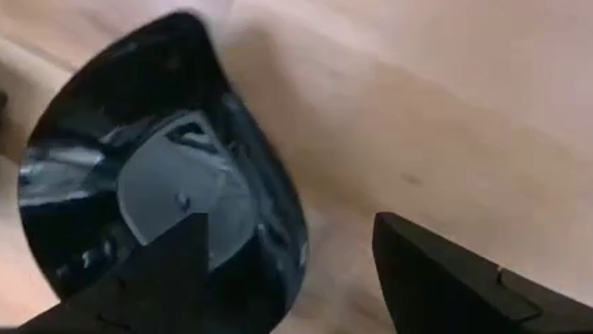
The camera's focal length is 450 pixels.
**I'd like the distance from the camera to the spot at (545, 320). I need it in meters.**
0.061 meters.

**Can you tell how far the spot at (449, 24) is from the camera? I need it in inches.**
4.2 inches.

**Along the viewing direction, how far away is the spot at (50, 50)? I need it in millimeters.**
144 millimeters.

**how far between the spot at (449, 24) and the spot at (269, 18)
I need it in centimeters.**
4.5 centimeters.

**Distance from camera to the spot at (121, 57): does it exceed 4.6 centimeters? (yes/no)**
Yes.

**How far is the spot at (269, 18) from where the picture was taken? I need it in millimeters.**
120 millimeters.

